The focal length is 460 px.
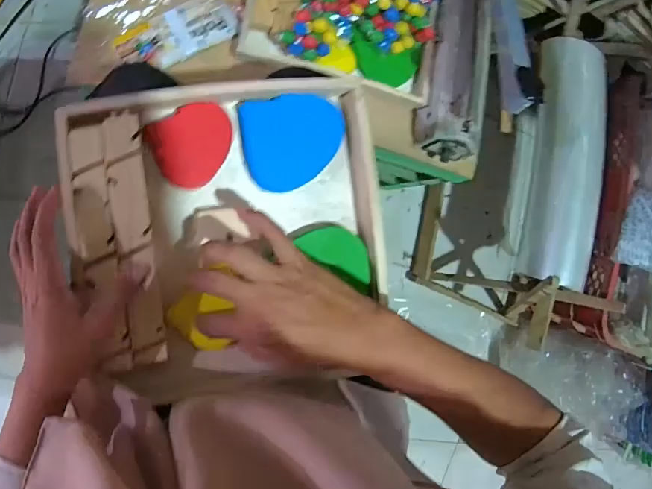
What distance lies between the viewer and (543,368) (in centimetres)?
99.3

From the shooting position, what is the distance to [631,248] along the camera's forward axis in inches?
29.96

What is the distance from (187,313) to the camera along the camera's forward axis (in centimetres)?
37.2

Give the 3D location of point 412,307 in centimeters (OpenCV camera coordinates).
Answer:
(20.4, 14.0, 105.8)

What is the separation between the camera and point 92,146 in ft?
1.106

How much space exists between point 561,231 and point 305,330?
0.619 meters

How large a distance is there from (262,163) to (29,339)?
243 mm

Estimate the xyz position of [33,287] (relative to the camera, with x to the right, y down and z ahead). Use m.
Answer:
(-0.212, 0.026, 0.285)

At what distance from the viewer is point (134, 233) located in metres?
0.346

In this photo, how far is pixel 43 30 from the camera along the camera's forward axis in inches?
30.70

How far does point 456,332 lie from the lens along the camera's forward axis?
1.073m

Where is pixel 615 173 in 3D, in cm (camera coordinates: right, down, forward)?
(64.3, -18.2, 85.9)

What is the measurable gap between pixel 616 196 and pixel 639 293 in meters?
0.203

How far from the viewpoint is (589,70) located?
0.732 m

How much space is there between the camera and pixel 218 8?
0.565 metres

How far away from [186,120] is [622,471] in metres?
1.807
